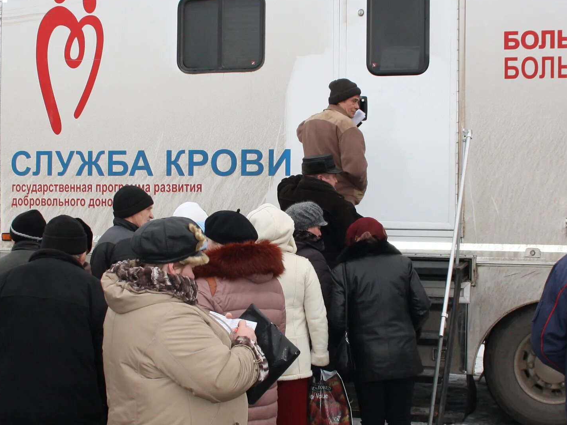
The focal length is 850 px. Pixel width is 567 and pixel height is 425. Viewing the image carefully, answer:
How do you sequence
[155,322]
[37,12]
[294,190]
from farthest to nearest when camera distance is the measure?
[37,12] > [294,190] > [155,322]

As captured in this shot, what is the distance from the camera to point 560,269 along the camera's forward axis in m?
3.15

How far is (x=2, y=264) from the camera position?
439 centimetres

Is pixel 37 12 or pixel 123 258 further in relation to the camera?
pixel 37 12

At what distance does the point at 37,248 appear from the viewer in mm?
4476

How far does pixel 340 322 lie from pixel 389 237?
1355 millimetres

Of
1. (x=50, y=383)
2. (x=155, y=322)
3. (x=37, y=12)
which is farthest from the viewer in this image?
(x=37, y=12)

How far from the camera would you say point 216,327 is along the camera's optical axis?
2828 mm

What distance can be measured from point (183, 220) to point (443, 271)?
302 cm

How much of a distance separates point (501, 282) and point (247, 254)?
99.3 inches

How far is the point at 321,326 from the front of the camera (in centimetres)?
432

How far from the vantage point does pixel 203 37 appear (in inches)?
239

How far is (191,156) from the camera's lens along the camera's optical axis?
19.8 ft

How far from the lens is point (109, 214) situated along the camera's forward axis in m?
6.14

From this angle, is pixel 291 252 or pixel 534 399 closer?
pixel 291 252

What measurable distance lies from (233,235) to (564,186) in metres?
2.73

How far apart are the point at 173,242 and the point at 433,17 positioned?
3.55 meters

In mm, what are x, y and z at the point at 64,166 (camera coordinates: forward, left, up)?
(6246, 1607, 335)

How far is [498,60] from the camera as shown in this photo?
5.66m

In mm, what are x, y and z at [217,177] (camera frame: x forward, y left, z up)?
(5972, 464, 245)

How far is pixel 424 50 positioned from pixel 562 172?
3.97ft

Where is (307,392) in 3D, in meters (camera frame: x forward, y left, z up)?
(4.37, -0.12, -0.93)

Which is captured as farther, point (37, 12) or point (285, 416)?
point (37, 12)
